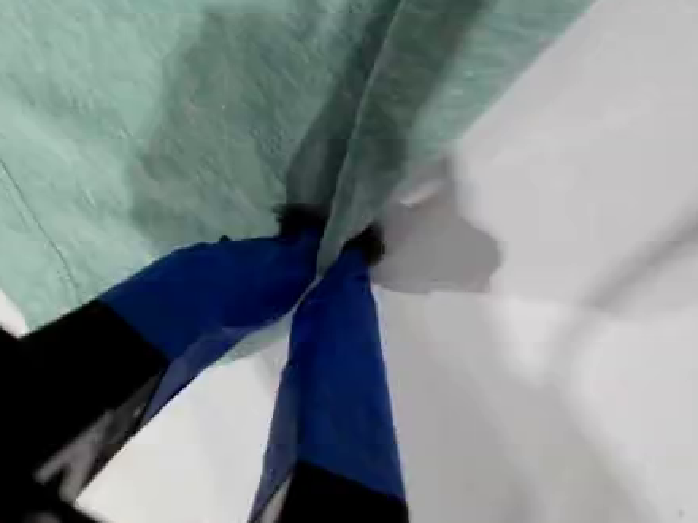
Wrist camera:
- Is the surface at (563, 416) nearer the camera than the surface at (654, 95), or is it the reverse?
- The surface at (654, 95).
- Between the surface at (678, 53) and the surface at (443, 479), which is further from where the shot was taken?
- The surface at (443, 479).
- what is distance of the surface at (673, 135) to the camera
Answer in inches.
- 4.6 inches.
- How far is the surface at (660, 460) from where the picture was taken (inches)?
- 5.8 inches.
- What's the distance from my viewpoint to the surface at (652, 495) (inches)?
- 5.9 inches.
